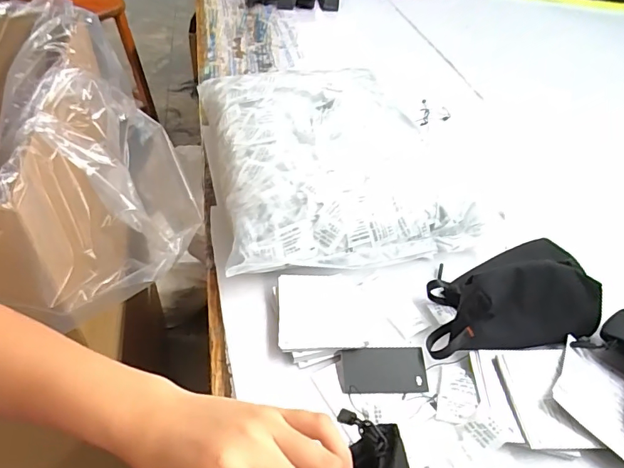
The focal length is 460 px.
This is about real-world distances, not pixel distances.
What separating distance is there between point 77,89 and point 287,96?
0.32 m

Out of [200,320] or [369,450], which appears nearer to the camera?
[369,450]

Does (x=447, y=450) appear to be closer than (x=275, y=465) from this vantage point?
No

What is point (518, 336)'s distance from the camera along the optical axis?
530 mm

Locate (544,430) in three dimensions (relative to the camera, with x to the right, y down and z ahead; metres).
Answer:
(0.229, 0.193, 0.456)

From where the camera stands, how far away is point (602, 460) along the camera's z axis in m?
0.45

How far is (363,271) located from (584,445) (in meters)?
0.29

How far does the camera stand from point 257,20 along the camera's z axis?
1405 mm

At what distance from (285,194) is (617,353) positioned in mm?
428

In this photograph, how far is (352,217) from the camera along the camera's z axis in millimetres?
599

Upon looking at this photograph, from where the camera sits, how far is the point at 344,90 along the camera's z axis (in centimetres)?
79.3

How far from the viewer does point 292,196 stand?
60.2cm

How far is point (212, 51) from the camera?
3.820 feet

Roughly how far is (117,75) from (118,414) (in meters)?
0.70

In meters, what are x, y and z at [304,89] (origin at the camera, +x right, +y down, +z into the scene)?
(-0.012, -0.244, 0.782)

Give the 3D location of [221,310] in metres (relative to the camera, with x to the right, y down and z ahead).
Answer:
(-0.115, 0.097, 0.587)

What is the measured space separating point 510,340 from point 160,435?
0.42m

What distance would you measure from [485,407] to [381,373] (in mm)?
109

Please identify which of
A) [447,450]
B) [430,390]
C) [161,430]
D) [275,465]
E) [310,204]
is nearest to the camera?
[275,465]

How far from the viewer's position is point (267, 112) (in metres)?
0.72

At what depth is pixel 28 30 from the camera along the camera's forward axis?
705mm

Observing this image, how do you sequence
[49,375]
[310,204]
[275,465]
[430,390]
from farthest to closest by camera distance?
[310,204] → [430,390] → [49,375] → [275,465]

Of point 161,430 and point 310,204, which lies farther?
point 310,204
